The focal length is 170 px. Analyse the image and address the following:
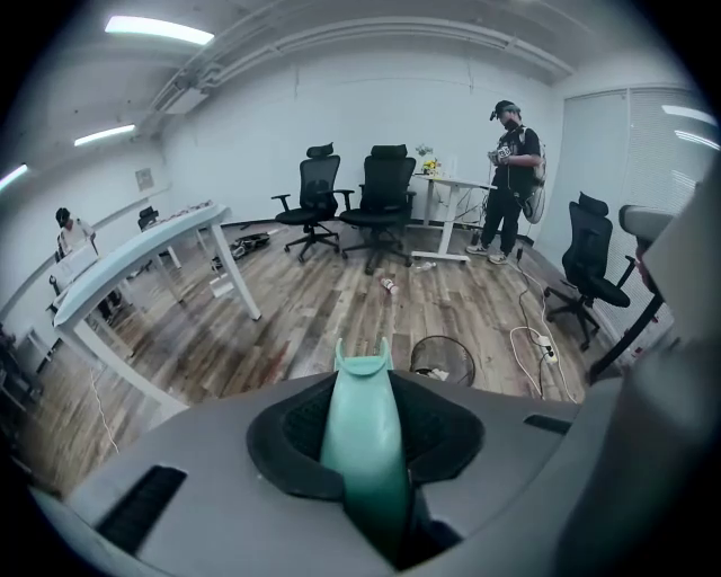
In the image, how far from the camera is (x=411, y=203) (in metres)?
1.321

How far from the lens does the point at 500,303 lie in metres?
1.108

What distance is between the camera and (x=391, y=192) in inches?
58.48

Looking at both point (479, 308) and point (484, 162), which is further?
point (484, 162)

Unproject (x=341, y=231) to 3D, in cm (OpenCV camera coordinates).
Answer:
(-28.5, -80.2, 232.4)

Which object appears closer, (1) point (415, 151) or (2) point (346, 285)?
(2) point (346, 285)

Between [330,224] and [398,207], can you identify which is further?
[330,224]

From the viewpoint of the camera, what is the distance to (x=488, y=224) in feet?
5.230

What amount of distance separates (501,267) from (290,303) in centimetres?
208.7

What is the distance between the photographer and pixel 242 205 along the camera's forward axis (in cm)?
283.7

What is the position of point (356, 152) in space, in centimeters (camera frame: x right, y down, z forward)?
(-8.1, -197.3, 208.9)

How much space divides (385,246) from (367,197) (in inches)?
20.83

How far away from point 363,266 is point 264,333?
0.982 m

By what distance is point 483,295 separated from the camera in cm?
118.8

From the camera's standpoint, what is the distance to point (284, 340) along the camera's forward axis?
0.932 metres

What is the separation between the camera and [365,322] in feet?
3.379

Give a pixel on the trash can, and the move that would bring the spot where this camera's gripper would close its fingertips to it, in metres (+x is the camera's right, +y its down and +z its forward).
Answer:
(442, 362), offset (0.408, 0.333, 0.687)

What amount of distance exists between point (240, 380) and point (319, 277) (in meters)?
0.950

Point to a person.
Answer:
[513, 179]
